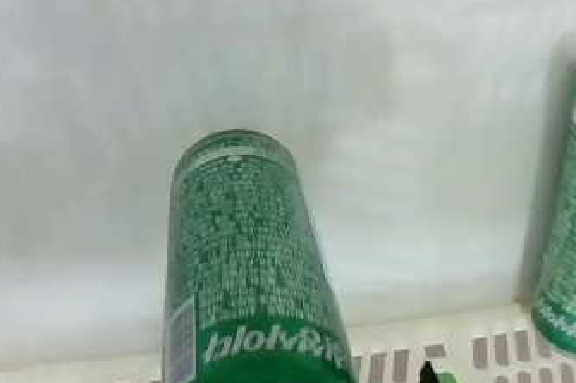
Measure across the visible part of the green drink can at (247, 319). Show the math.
Actual size ≈ 4.7 cm
Endpoints: (165, 323), (340, 316)
Size in pixels = √((340 - 165)² + (323 - 316)²) = 175 px
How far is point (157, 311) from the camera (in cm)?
28.8
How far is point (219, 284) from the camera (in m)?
0.17
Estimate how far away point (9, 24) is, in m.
0.21
